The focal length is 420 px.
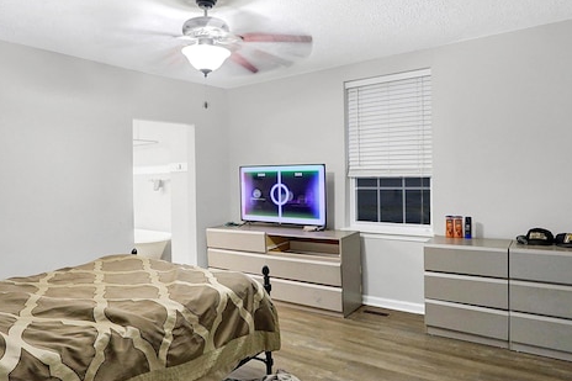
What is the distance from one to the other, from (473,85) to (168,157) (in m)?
3.76

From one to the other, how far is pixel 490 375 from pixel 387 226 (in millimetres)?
1816

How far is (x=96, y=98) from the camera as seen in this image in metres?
4.09

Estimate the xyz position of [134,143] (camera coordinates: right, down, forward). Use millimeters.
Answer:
(-2225, -689, 6043)

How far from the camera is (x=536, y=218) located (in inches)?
143

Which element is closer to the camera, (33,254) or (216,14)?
(216,14)

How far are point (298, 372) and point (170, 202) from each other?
3.42m

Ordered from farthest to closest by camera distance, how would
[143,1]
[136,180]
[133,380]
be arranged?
[136,180]
[143,1]
[133,380]

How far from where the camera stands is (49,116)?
12.2 ft

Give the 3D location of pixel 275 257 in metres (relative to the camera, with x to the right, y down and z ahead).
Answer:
(-0.12, 0.72, 4.52)

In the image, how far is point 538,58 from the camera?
3595 mm

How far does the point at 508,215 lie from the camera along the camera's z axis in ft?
12.3

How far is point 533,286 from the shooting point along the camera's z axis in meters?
3.24

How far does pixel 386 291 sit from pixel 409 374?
148cm

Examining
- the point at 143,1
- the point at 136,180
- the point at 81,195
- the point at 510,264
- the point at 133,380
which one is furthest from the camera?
the point at 136,180

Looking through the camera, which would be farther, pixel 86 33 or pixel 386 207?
pixel 386 207

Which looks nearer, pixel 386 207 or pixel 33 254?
pixel 33 254

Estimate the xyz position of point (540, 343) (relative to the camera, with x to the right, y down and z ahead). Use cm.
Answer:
(188, 113, 323)

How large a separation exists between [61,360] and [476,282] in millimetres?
3022

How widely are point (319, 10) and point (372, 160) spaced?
1.92m

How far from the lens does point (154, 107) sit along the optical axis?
4.65 meters

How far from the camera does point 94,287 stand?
2502mm

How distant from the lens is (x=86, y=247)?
158 inches
